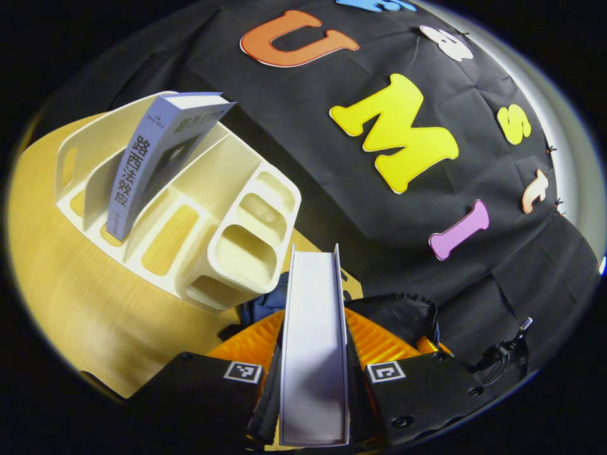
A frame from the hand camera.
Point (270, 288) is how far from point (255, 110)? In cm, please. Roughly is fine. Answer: 51 cm
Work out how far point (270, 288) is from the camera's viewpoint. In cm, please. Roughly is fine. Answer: 24 cm
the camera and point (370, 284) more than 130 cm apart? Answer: Nope
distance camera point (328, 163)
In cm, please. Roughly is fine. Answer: 54 cm
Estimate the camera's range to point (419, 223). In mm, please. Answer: 611 mm
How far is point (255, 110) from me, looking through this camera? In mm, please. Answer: 453 mm
